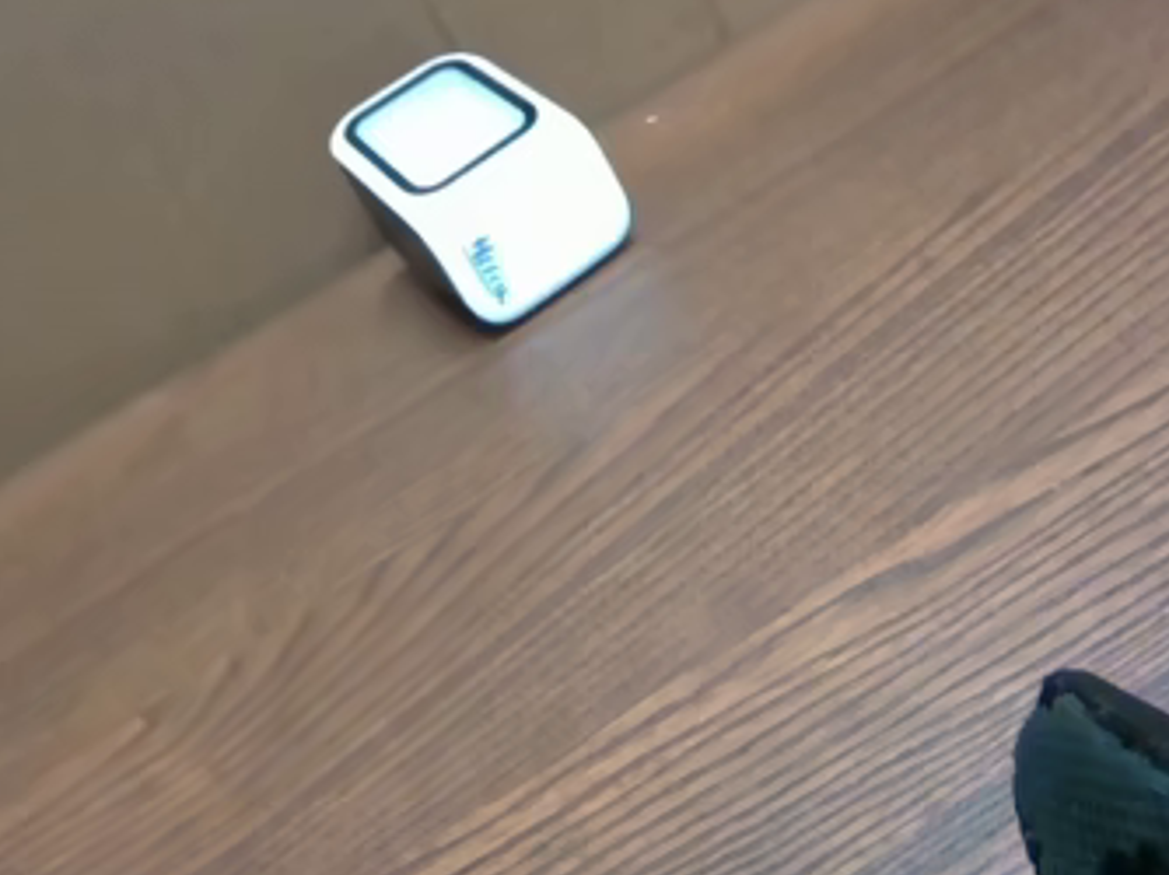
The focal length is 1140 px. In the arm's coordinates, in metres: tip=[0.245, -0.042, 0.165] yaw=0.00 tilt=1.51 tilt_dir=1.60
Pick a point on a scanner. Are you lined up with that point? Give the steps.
Scanner: pixel (477, 190)
Where the gripper would land if lowered straight down: below the image
Error right in the image ≈ -0.054 m
Error up in the image ≈ 0.383 m
Image right, in the arm's axes = (cos(yaw), sin(yaw)) = (cos(0.00), sin(0.00)) = (1.000, 0.000)
Image up, in the arm's axes = (-sin(yaw), cos(yaw)) = (0.000, 1.000)
Move = error right × image right + error up × image up = -0.054 × (1.000, 0.000) + 0.383 × (0.000, 1.000) = (-0.054, 0.383) m
Goal = tip + move = (0.245, -0.042) + (-0.054, 0.383) = (0.191, 0.341) m
Length of the move = √((-0.054)² + 0.383²) = 0.387 m
Lined up (within 0.02 m)? 0.387 ≥ 0.02, so no
